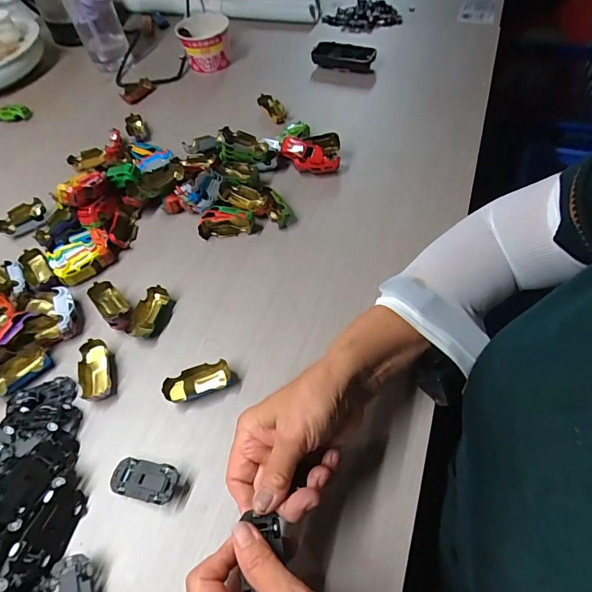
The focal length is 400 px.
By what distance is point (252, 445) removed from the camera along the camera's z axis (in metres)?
0.296

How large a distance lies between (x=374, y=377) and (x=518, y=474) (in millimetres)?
125

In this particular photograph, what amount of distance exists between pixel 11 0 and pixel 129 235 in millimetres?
763

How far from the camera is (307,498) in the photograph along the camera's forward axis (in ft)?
0.909

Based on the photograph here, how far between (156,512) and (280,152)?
45.1 centimetres

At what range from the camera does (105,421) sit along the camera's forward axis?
388 mm

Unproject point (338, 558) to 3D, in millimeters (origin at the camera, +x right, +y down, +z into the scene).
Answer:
(33, 208, 313)

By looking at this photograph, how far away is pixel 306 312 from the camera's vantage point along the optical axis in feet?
1.470

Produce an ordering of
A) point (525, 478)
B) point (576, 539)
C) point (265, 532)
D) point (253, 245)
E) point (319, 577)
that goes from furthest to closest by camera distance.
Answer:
point (253, 245) → point (319, 577) → point (265, 532) → point (525, 478) → point (576, 539)

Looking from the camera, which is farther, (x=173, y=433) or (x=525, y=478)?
(x=173, y=433)

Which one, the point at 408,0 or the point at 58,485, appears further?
the point at 408,0

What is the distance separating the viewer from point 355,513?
12.97 inches

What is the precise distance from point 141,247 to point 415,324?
367mm

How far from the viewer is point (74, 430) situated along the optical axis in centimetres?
38.5

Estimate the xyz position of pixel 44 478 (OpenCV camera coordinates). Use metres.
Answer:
(-0.212, 0.154, 0.336)

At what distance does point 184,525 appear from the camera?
33.1cm

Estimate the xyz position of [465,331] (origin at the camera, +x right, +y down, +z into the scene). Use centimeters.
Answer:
(14.5, 3.1, 34.1)

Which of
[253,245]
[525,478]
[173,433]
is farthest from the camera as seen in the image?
[253,245]

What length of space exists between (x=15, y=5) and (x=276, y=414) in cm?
109.1

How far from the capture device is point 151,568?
0.315 m

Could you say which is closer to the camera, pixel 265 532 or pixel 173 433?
pixel 265 532

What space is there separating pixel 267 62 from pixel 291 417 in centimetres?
67.6

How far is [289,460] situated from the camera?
0.910 ft
